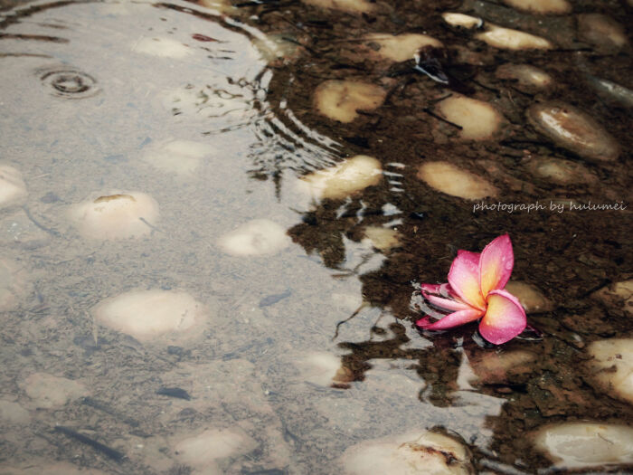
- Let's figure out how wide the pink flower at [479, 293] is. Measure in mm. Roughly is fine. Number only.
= 68
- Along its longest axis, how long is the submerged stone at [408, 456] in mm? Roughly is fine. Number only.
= 69
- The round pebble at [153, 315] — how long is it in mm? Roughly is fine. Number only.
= 70
